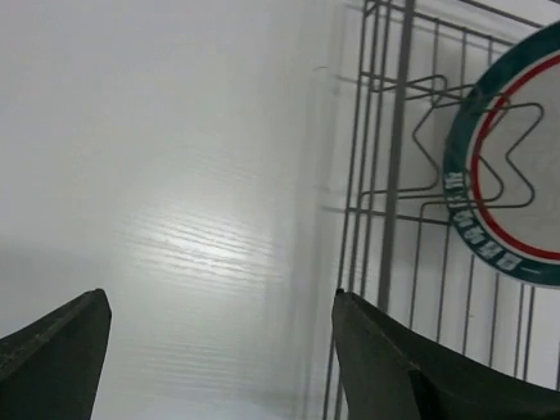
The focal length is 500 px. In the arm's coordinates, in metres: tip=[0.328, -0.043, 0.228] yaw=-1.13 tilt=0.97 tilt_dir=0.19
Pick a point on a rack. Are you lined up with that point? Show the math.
Rack: pixel (423, 55)
Going straight down, the gripper lands at: (121, 283)
Offset right in the image: about 0.251 m
Offset up in the image: about 0.191 m
Image right, in the arm's axes = (cos(yaw), sin(yaw)) = (cos(-1.13), sin(-1.13)) = (0.427, -0.904)
Image up, in the arm's axes = (-sin(yaw), cos(yaw)) = (0.904, 0.427)
Move = offset right * image right + offset up * image up = 0.251 * (0.427, -0.904) + 0.191 * (0.904, 0.427) = (0.280, -0.145) m
Goal = tip + move = (0.328, -0.043) + (0.280, -0.145) = (0.608, -0.188) m
Length of the move = sqrt(0.280^2 + (-0.145)^2) = 0.315 m
Lined up (within 0.02 m)? 0.315 >= 0.02, so no
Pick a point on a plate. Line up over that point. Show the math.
Plate: pixel (546, 139)
Going straight down, the gripper lands at: (121, 283)
Offset right in the image: about 0.288 m
Offset up in the image: about 0.102 m
Image right, in the arm's axes = (cos(yaw), sin(yaw)) = (cos(-1.13), sin(-1.13)) = (0.427, -0.904)
Image up, in the arm's axes = (-sin(yaw), cos(yaw)) = (0.904, 0.427)
Move = offset right * image right + offset up * image up = 0.288 * (0.427, -0.904) + 0.102 * (0.904, 0.427) = (0.215, -0.217) m
Goal = tip + move = (0.328, -0.043) + (0.215, -0.217) = (0.543, -0.260) m
Length of the move = sqrt(0.215^2 + (-0.217)^2) = 0.305 m
Already lined up (within 0.02 m)? 0.305 >= 0.02, so no
